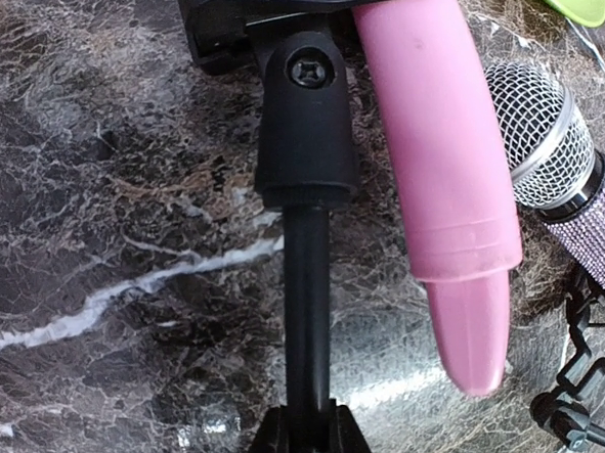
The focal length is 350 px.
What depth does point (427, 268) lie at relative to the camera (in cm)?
8.4

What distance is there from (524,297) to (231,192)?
14.7 cm

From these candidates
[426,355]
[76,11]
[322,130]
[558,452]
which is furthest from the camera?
[558,452]

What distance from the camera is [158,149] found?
10.6 centimetres

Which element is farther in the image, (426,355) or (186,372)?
(426,355)

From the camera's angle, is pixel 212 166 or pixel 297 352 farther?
pixel 212 166

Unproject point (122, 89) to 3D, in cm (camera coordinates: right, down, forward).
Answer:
(-6.1, -4.7, 10.2)

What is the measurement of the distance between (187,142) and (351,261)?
7.0cm

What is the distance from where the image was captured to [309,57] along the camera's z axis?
0.076m

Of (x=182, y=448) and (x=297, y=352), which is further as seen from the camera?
(x=182, y=448)

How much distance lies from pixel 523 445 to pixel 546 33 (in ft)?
0.836

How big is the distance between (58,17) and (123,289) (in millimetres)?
105

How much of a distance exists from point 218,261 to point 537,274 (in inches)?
6.10

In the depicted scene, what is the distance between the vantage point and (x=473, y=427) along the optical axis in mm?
147

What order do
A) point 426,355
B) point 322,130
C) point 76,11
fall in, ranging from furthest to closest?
point 426,355 > point 76,11 > point 322,130

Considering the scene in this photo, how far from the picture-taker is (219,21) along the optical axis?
0.241 ft

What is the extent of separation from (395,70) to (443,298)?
5.8cm

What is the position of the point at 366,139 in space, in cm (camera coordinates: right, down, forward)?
(2.3, -3.2, 12.4)

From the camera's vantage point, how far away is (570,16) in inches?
5.39

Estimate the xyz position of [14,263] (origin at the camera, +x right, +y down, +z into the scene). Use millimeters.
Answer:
(-100, 12, 93)

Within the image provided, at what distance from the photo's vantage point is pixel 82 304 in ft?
0.331

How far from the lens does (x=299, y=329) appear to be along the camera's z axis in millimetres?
78

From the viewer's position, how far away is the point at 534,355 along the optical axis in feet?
0.512
